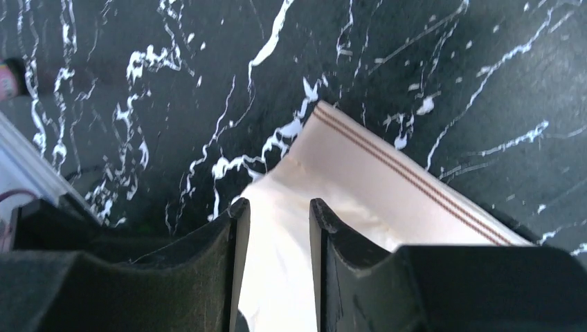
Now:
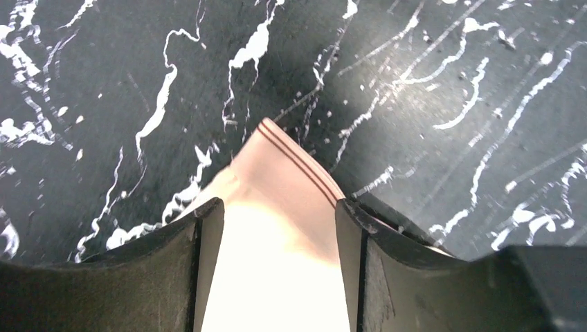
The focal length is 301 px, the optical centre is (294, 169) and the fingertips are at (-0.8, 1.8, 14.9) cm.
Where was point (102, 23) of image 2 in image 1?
out of view
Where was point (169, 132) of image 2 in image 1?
[280, 61]
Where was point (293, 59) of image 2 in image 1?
out of view
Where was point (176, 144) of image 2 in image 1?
[285, 75]
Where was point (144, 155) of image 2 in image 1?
[253, 85]
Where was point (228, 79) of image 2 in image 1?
[349, 1]
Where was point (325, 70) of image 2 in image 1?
out of view
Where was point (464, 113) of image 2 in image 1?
out of view
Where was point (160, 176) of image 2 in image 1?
[266, 108]
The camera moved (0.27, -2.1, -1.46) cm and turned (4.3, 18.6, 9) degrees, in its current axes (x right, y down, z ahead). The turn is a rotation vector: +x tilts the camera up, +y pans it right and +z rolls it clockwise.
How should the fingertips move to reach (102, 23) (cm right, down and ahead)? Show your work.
Same point in image 1: out of view, so can't triangulate
Depth by eye ≈ 16.5 cm
Right of the camera ≈ -10.7 cm
Down from the camera ≈ -8.1 cm
From the fingertips = (right, down, depth) - fingertips = (-10.7, -8.1, 16.5) - (-0.8, 1.8, 14.9) = (-9.9, -9.9, 1.6) cm
Would the fingertips close on that exact spot? no
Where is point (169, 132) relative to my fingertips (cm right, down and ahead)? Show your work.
Same point in image 1: (280, 61)
Lens distortion: small
Corrected for the turn = (280, 61) rotated by (-4.3, -18.6, -9) degrees = (162, 90)
Shift in y = 90 - 132 = -42 px
Pixels from centre = 90 - 169 = -79 px
Depth = (focal length * move down - pixels from centre * move ahead) / shift = (301 * (-2.1) - (-79) * (-1.46)) / (-42) = (-632.1 - 115.34) / (-42) = -747.44 / (-42) = 17.8 cm
Right of the camera = (x - centre x) * depth / focal length = (169 - 294) * 17.8 / 301 = -7.4 cm
Down from the camera = (y - centre y) * depth / focal length = (132 - 169) * 17.8 / 301 = -2.2 cm
From the fingertips = (right, down, depth) - fingertips = (-7.4, -2.2, 17.8) - (-0.8, 1.8, 14.9) = (-6.6, -4.0, 2.9) cm
Would the fingertips close on that exact spot? no
